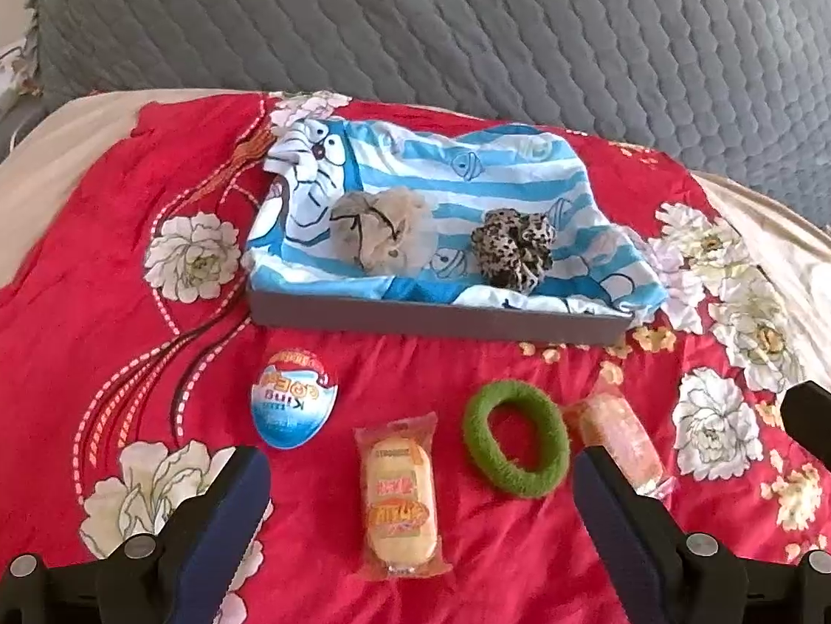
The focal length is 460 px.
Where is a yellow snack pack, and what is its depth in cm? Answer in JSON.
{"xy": [400, 501], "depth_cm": 22.3}
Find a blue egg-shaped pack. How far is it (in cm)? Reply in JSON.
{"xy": [294, 399], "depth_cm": 23.8}
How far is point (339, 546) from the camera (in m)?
0.219
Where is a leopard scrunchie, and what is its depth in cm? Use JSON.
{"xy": [512, 249], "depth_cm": 33.1}
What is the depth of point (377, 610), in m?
0.198
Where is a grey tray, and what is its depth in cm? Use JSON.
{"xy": [432, 320], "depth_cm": 30.3}
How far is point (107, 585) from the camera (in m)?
0.056
